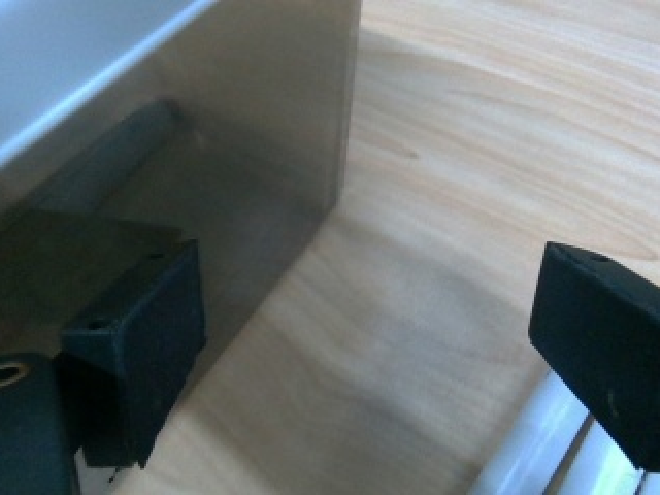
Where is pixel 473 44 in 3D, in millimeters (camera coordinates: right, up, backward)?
(76, 108, -238)

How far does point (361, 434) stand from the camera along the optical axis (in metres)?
0.139

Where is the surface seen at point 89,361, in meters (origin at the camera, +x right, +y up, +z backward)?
(-0.034, -0.016, -0.062)

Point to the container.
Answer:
[227, 133]

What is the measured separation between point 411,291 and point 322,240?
0.132 ft

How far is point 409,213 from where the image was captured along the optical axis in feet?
0.599

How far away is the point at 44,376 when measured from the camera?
5.9 centimetres

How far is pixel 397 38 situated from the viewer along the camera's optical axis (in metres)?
0.245

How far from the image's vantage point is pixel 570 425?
125 mm

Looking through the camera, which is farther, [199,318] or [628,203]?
[628,203]

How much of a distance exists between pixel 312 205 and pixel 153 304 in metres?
0.107

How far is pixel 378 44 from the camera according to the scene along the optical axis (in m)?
0.243

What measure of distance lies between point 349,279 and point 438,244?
0.037 meters

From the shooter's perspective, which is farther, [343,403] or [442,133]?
[442,133]

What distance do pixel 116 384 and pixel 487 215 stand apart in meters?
0.153

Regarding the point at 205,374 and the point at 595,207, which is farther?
the point at 595,207

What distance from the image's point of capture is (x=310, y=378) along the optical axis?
5.89 inches

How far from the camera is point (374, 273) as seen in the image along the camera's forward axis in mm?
169
